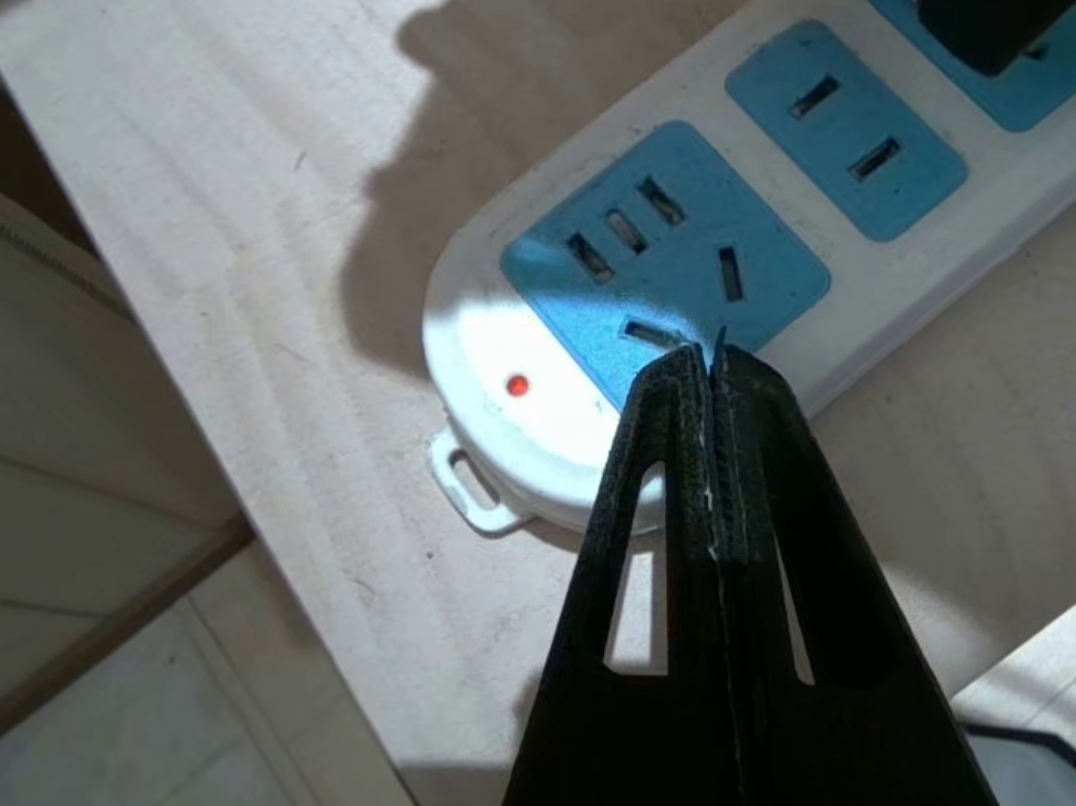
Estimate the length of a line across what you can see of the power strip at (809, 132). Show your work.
True span ≈ 5.6 cm
Edge pixels: (726, 23), (944, 308)
Span in pixels = √((944 − 726)² + (308 − 23)²) = 359 px
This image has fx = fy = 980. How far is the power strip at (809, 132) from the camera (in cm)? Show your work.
Distance = focal length × true span ÷ span in pixels = 980 × 5.6 ÷ 359 = 15.3 cm
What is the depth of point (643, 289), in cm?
14.3
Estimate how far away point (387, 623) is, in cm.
15.8
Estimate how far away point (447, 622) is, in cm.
15.8
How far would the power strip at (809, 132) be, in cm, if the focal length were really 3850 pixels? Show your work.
Distance = focal length × true span ÷ span in pixels = 3850 × 5.6 ÷ 359 = 60.1 cm
